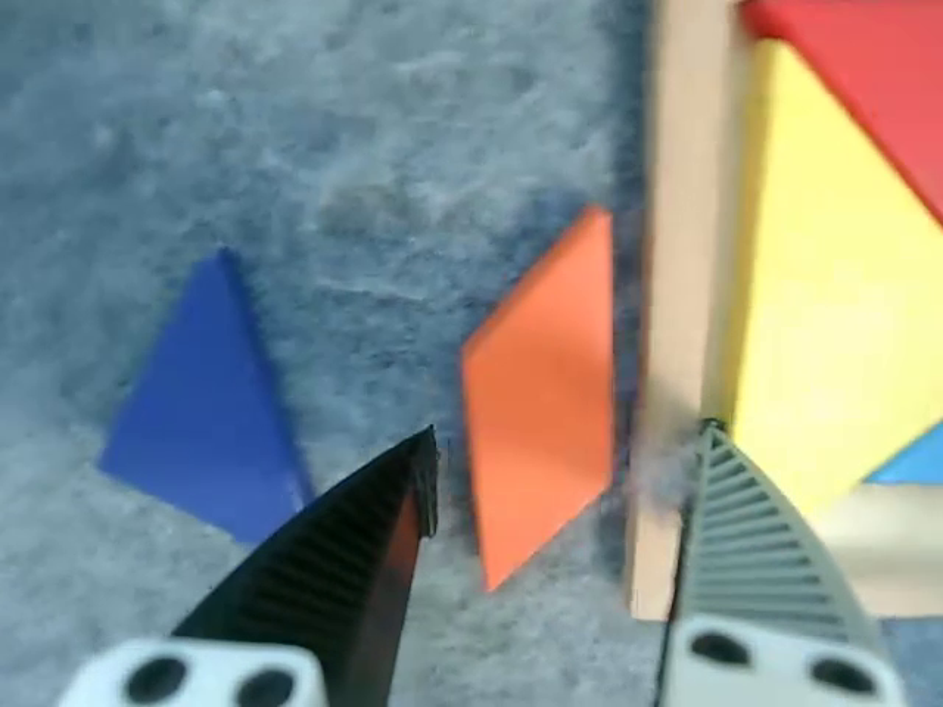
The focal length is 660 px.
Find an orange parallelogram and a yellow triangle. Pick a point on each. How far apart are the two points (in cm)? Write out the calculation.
Orange parallelogram: at (538, 361), depth ≈ 11.6 cm
Yellow triangle: at (833, 376), depth ≈ 11.4 cm
Difference across the image ≈ 5.0 cm
Depth difference = 11.6 − 11.4 = 0.2 cm
Distance = √(difference across the image² + depth difference²) = √(5.0² + 0.2²) = 5.0 cm
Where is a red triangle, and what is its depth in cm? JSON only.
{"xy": [875, 50], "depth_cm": 9.6}
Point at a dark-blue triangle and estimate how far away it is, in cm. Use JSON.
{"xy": [201, 438], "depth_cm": 12.5}
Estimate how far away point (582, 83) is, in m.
0.102
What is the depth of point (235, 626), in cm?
8.2
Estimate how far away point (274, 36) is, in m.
0.100
